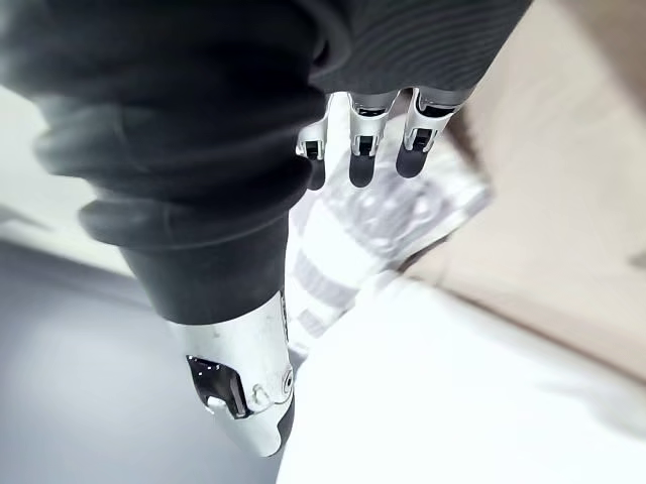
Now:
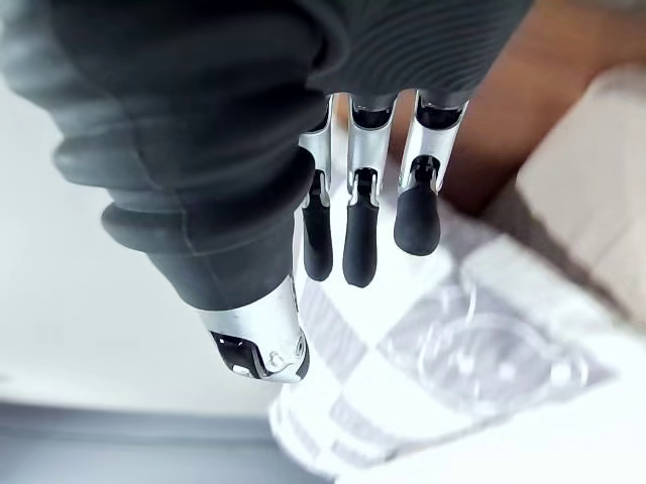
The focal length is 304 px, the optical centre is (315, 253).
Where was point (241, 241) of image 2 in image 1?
on the gripper
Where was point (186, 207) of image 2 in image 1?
on the gripper
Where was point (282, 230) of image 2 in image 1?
on the gripper
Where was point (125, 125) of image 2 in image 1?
on the gripper
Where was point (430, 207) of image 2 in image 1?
moved
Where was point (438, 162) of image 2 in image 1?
moved
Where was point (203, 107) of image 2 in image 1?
on the gripper
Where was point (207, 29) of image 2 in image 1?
on the gripper
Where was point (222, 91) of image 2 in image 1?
on the gripper
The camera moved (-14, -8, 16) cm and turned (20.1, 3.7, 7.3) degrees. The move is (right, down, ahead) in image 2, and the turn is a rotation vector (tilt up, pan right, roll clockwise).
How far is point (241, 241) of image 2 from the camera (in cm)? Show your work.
Same point in image 1: it moves with the camera, so can't triangulate
Depth ≈ 6.0 cm
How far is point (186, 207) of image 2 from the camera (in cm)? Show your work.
Same point in image 1: it moves with the camera, so can't triangulate
Depth ≈ 5.4 cm
